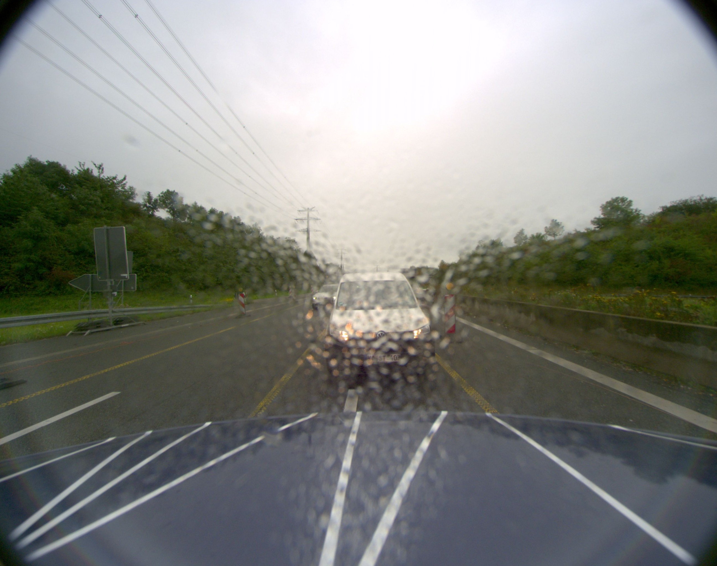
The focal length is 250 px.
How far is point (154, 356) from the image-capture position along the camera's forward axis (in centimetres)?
625

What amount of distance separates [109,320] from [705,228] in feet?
237

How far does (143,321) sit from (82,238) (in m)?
20.2

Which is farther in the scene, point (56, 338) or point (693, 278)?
point (693, 278)

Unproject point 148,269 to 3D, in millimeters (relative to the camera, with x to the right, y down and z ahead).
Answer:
(-21554, -1691, 25735)

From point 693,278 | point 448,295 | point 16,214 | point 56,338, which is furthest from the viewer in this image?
point 693,278

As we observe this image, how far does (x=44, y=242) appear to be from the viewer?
2071 centimetres

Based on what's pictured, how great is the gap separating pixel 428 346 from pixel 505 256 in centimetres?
7672

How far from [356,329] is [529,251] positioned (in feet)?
235

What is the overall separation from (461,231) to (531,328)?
11.5 feet

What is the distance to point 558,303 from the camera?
296 inches

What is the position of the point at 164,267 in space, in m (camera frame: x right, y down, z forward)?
(-21.29, -2.01, 27.46)

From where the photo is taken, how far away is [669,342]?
3.79m

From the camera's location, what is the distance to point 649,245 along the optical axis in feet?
127

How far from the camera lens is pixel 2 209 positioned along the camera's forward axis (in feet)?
70.6

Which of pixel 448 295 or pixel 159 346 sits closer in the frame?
pixel 159 346

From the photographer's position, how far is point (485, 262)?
76.0m

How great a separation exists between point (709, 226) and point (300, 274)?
74499 mm

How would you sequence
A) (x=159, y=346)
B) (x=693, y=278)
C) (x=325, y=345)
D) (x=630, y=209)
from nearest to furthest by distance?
(x=325, y=345)
(x=159, y=346)
(x=693, y=278)
(x=630, y=209)

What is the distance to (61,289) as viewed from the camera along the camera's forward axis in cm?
2149

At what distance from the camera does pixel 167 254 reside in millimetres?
29534

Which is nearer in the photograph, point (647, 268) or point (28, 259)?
point (28, 259)

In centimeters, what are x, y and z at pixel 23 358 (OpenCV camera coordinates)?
(-848, 183, 635)
